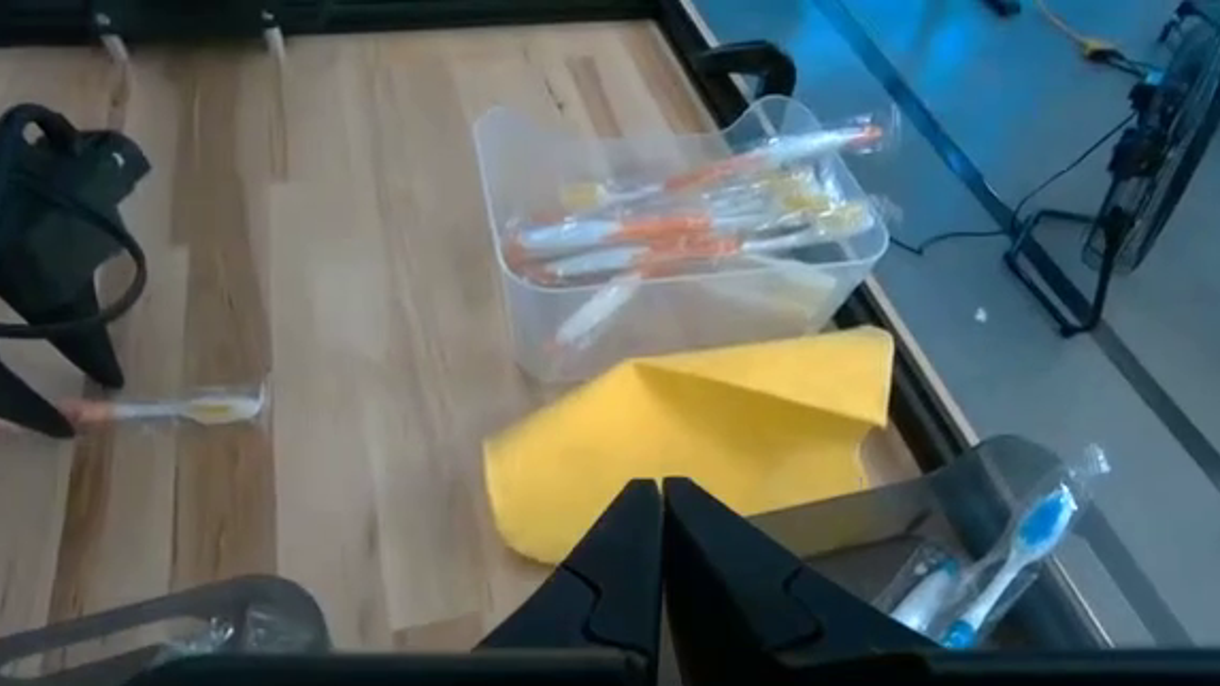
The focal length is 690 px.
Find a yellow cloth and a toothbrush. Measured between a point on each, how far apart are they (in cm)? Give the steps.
Yellow cloth: pixel (748, 416), depth: about 34.5 cm
Toothbrush: pixel (1042, 529), depth: about 26.0 cm
Gap across the image: about 10.2 cm
Depth gap = 34.5 - 26.0 = 8.5 cm
Distance = sqrt(gap across the image^2 + depth gap^2) = sqrt(10.2^2 + 8.5^2) = 13.3 cm
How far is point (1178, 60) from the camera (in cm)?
154.1
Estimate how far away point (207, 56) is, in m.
0.507
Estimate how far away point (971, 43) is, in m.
2.622
